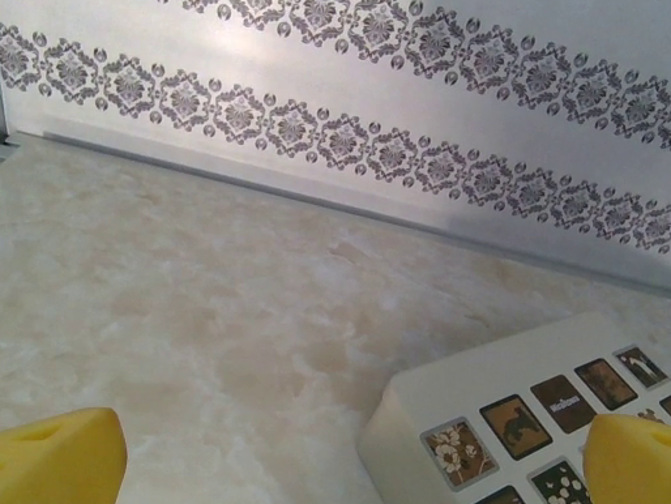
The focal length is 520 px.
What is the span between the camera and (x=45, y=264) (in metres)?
0.447

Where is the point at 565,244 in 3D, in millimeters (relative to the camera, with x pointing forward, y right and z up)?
(662, 302, 9)

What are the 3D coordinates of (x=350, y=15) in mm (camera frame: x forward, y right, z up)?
(503, 15, 233)

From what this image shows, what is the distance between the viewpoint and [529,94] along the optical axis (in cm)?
54.2

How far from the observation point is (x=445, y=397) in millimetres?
342

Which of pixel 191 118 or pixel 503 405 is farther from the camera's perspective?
pixel 191 118

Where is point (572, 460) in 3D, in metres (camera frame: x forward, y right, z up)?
(0.327, 0.154, -0.136)

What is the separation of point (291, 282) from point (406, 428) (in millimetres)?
218

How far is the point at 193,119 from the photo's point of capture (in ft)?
1.903

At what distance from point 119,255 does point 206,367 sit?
146mm

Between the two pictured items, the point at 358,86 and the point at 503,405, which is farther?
the point at 358,86

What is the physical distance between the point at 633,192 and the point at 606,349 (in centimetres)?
28.3

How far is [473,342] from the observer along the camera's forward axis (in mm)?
506

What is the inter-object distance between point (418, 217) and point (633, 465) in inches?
22.75

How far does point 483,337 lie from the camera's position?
0.514 metres

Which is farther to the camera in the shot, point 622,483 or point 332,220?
point 332,220

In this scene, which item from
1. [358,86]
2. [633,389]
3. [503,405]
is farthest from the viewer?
[358,86]

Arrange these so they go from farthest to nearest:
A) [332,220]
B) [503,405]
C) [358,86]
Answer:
[332,220] > [358,86] > [503,405]

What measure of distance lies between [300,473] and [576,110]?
1.518 feet

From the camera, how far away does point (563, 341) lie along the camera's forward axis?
1.348ft

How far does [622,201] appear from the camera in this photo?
0.619 metres

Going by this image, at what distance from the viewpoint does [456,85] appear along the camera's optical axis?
0.542m

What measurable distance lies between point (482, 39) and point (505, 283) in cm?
26.7
